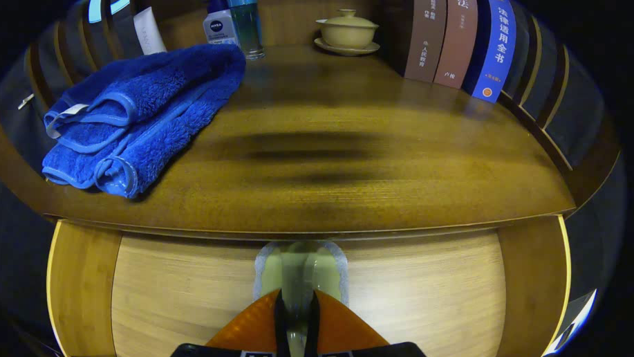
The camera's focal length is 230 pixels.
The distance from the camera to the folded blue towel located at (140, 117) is 10.6 centimeters.
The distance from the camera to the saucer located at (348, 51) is 24.8 centimeters.
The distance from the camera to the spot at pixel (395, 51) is 22.5 centimeters.
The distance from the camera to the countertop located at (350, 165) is 12.5 centimeters.
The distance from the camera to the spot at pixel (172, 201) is 10.9 centimeters.
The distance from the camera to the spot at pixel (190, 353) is 4.5 centimeters.
